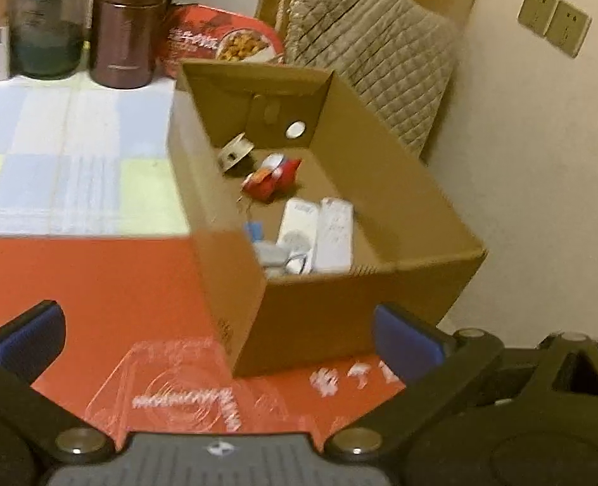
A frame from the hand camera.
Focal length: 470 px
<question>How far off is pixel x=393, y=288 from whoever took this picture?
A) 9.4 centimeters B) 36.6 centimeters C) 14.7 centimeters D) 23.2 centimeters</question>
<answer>B</answer>
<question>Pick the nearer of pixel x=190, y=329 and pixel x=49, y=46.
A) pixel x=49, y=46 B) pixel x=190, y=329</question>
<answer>B</answer>
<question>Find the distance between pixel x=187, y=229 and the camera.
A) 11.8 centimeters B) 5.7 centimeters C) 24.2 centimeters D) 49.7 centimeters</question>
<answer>D</answer>
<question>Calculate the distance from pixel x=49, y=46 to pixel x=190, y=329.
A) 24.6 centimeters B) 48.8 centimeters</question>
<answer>B</answer>
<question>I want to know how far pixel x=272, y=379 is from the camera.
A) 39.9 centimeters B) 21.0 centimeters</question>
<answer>A</answer>
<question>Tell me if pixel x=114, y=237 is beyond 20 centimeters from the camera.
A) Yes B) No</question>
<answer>A</answer>
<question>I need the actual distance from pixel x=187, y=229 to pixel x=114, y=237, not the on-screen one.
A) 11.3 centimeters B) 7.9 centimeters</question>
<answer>B</answer>
